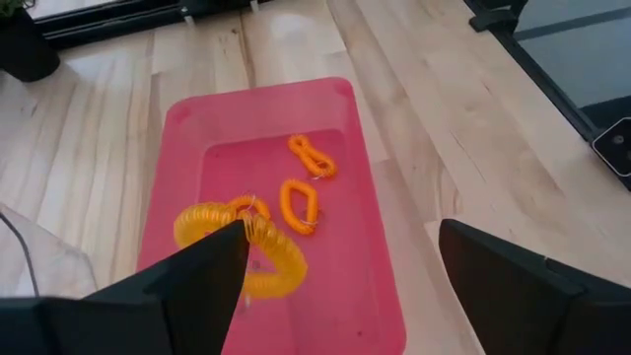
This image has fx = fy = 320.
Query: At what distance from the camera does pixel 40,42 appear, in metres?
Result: Estimated at 0.465 m.
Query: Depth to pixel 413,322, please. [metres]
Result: Maybe 0.259 m.
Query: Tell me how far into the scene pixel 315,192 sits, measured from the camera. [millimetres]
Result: Its depth is about 322 mm.
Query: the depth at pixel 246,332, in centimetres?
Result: Roughly 26.7 cm.
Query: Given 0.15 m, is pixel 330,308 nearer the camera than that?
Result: no
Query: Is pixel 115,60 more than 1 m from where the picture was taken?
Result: no
